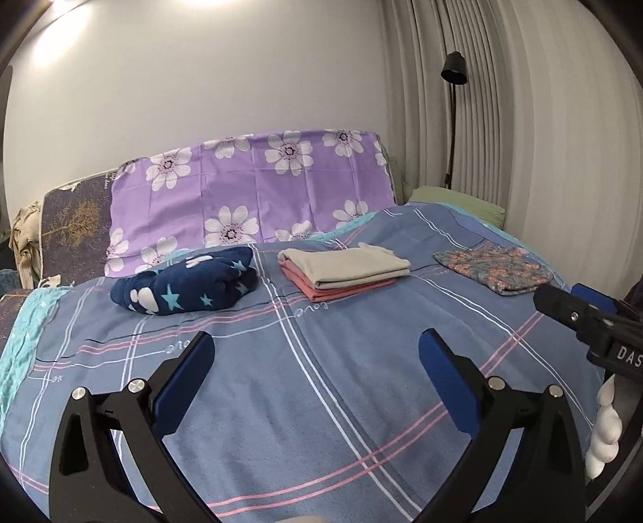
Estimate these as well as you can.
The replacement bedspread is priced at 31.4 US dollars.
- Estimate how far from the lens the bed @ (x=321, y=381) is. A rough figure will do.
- Roughly 12 inches.
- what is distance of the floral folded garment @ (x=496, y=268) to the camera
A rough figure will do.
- Roughly 19 inches.
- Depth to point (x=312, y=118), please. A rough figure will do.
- Roughly 49 inches.
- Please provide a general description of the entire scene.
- The photograph shows a bed with several folded fabric items resting on its cover. A wall and pale curtains stand behind the bed, along with a black lamp. Black and blue parts of a gripper are visible in the foreground.
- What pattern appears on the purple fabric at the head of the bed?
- The purple fabric bears a pattern of large white flowers.
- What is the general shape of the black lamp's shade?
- Roughly cylindrical
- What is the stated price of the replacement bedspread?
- The stated price of the replacement bedspread is 31.4 US dollars.
